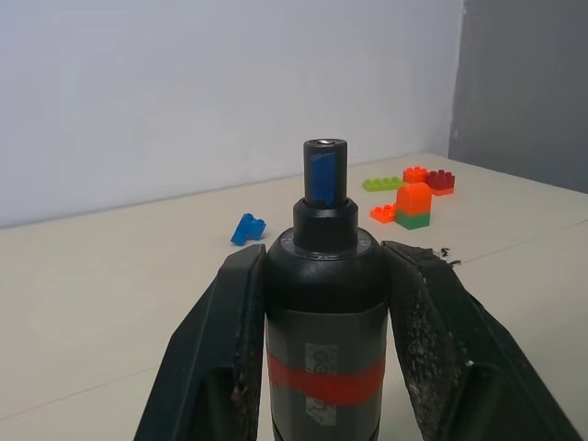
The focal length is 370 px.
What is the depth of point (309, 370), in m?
0.088
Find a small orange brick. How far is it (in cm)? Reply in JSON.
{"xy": [384, 213], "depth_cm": 47.7}
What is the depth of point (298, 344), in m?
0.087
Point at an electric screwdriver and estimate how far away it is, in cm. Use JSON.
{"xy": [322, 293], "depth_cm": 8.3}
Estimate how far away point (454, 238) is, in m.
0.424
